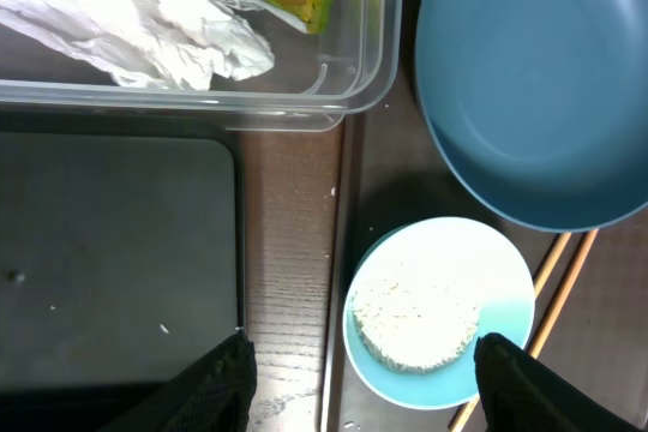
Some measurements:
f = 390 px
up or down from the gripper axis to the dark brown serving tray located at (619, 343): down
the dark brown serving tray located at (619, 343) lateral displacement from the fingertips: 21.2 centimetres to the right
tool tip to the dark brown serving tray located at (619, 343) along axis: 17.0 centimetres
